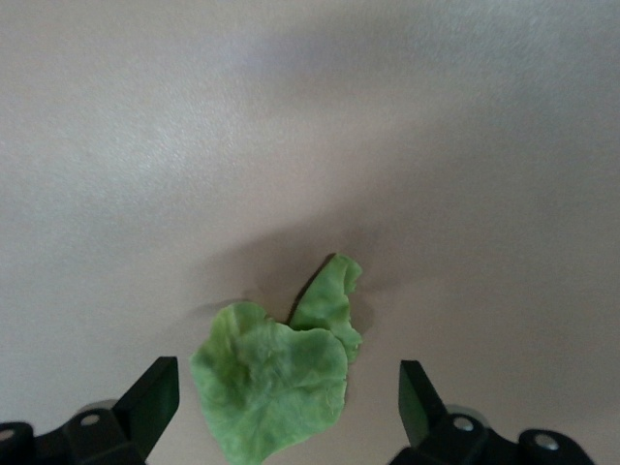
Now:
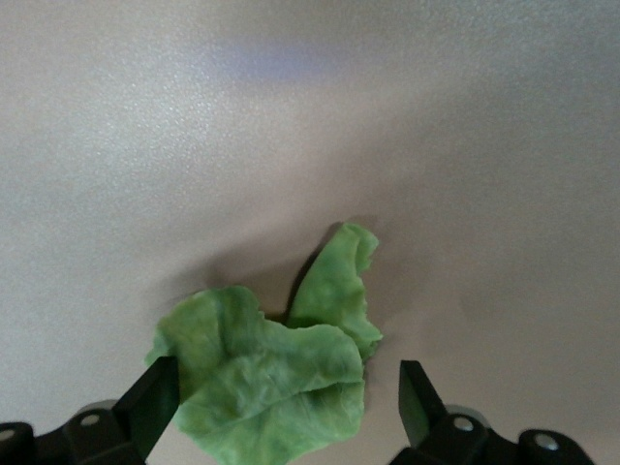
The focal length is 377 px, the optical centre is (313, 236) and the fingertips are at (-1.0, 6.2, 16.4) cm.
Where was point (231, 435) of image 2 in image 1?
[237, 424]
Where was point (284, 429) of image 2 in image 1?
[275, 423]
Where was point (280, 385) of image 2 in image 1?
[284, 378]
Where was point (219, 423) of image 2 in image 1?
[230, 414]
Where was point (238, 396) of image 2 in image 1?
[247, 390]
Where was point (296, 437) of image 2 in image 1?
[283, 431]
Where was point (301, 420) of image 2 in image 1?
[292, 414]
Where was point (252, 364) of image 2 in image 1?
[259, 363]
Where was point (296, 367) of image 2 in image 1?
[296, 364]
